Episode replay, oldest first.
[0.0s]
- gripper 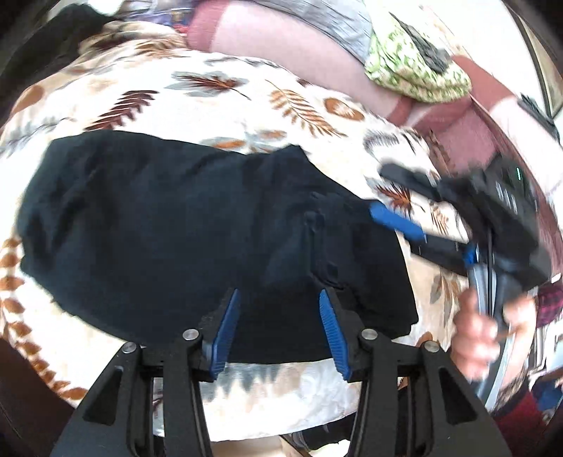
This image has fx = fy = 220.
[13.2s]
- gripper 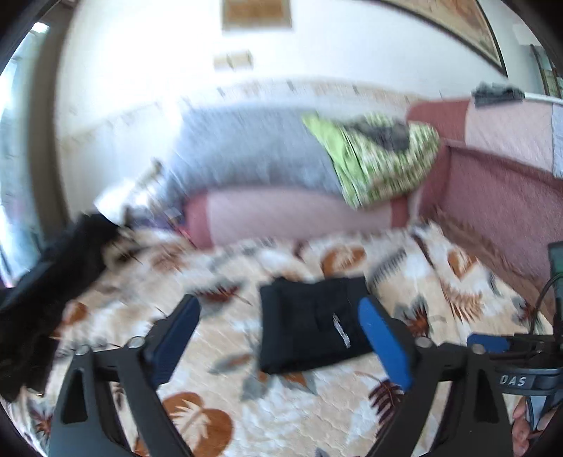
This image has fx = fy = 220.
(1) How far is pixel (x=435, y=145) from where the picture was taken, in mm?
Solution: 591 millimeters or so.
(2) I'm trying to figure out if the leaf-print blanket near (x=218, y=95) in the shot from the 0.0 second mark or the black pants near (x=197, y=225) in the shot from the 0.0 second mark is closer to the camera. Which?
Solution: The black pants, I think.
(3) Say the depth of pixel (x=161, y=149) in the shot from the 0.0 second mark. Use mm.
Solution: That's 179 millimeters.
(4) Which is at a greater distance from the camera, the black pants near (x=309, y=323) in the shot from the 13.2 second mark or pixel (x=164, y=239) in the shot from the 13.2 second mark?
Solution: Pixel (x=164, y=239) in the shot from the 13.2 second mark, by depth.
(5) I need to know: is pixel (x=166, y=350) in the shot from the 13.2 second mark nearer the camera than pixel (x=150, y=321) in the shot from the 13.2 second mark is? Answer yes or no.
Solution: Yes
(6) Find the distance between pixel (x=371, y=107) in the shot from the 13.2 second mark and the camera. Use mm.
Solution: Maybe 795 millimeters.
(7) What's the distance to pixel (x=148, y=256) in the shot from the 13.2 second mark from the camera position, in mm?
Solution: About 546 millimeters.
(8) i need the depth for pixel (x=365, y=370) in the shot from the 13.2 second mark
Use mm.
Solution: About 255 millimeters from the camera.
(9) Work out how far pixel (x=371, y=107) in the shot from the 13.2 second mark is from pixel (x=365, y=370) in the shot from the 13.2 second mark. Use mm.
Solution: Straight line: 996 millimeters.
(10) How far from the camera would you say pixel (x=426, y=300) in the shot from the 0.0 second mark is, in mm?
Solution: Estimated at 256 millimeters.
